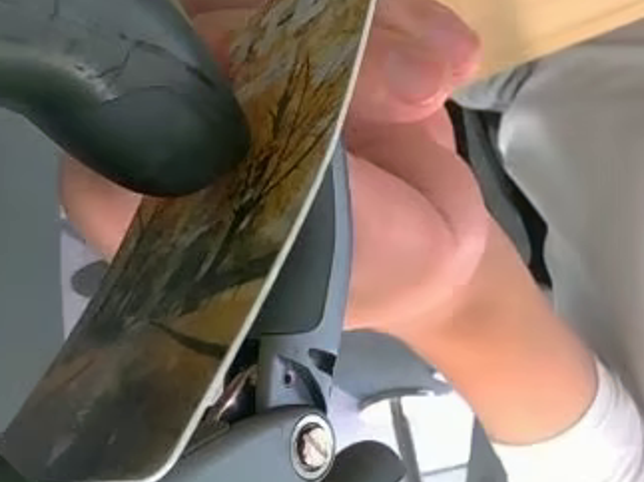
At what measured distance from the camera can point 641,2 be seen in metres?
0.508

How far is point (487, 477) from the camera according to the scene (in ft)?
10.842

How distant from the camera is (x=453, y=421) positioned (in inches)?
157.57

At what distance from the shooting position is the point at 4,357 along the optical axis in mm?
1165

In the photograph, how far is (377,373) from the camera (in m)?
3.600
